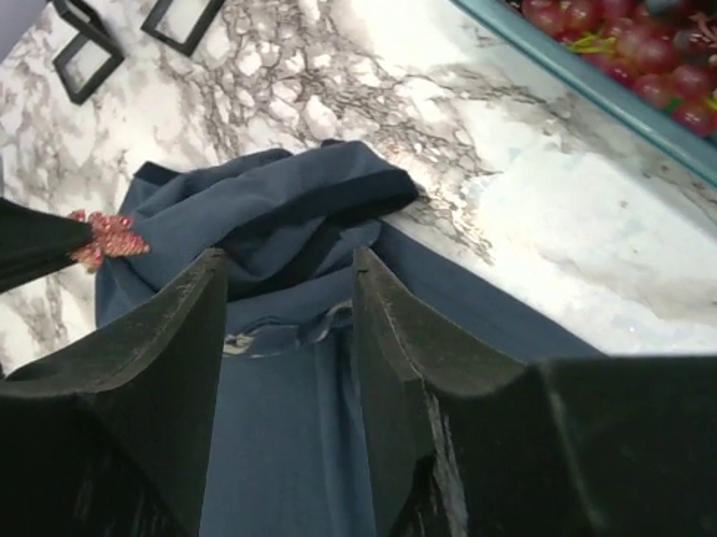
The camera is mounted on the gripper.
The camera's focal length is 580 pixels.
> The cloth near column 289, row 217 is how far from the camera?
(A) 57.7 cm
(B) 33.3 cm
(B)
